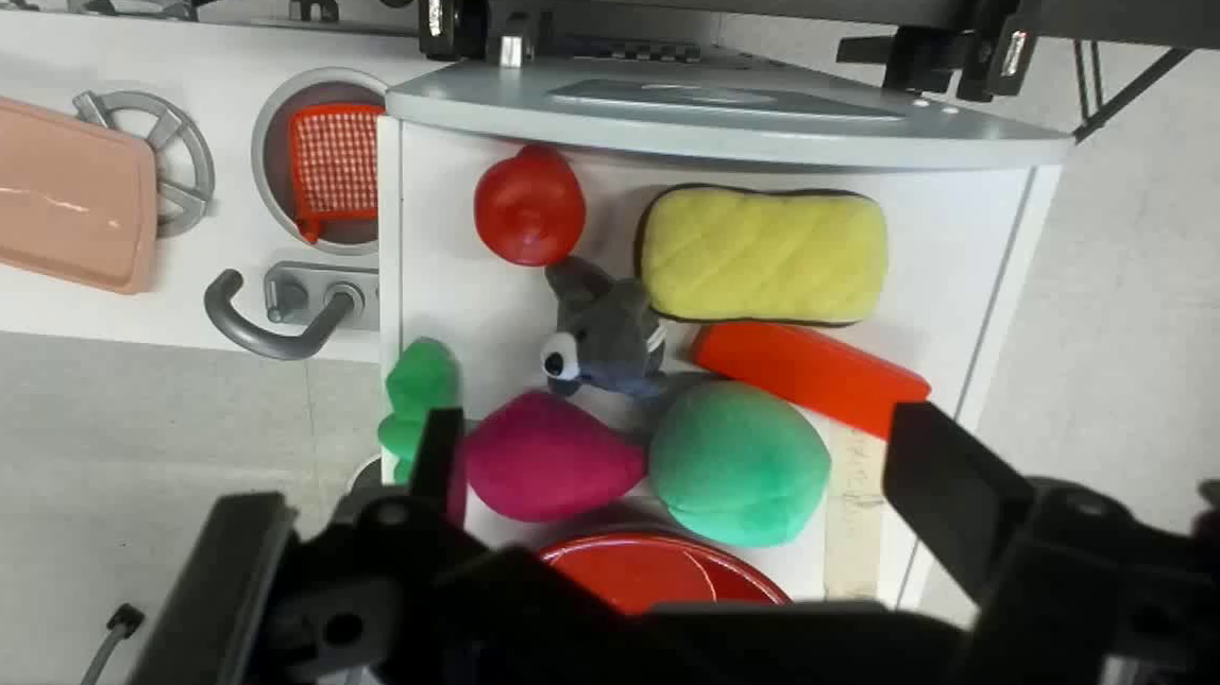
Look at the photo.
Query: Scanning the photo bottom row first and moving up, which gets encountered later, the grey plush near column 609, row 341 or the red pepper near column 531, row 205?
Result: The red pepper.
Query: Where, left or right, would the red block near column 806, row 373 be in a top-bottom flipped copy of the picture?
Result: Right.
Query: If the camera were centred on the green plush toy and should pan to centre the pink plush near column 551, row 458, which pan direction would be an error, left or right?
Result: Right.
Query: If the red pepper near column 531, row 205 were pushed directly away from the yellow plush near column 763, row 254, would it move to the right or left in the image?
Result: Left.
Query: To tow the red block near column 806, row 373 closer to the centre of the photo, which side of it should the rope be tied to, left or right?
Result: Left.
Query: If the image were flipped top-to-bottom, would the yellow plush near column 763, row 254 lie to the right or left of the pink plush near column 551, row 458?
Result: Right.
